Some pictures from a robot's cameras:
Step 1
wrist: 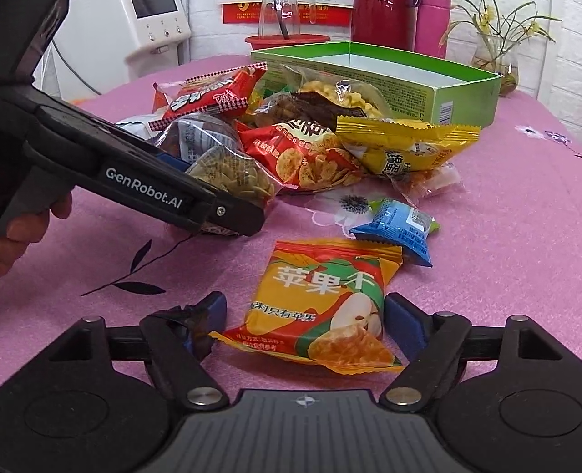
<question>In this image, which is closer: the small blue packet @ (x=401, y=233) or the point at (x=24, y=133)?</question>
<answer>The point at (x=24, y=133).</answer>
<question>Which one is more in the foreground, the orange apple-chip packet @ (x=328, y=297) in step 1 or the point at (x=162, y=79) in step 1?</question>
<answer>The orange apple-chip packet @ (x=328, y=297) in step 1.</answer>
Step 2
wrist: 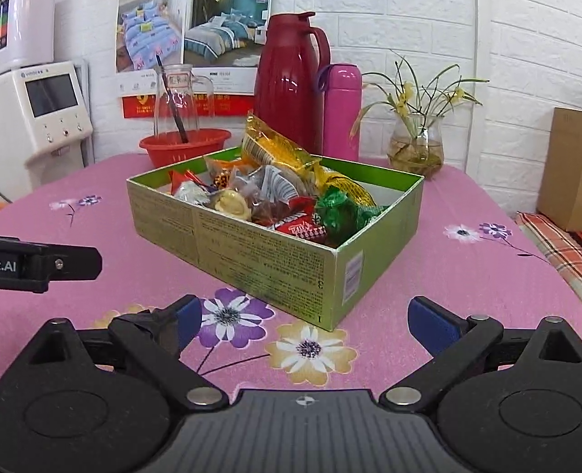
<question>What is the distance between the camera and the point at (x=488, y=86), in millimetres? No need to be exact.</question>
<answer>570 mm.</answer>
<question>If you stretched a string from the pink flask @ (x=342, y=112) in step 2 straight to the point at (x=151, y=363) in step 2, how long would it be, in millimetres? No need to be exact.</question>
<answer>513 mm.</answer>
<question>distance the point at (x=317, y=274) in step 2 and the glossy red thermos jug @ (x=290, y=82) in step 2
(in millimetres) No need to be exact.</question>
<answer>438 mm.</answer>
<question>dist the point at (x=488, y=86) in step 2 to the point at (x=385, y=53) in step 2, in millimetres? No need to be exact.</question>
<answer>231 mm.</answer>
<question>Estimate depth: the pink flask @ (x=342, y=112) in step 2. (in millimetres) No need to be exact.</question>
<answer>514 mm.</answer>
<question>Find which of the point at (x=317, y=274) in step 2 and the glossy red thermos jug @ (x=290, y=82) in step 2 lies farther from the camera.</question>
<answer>The glossy red thermos jug @ (x=290, y=82) in step 2.</answer>
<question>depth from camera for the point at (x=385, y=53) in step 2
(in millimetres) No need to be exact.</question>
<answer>590 mm.</answer>
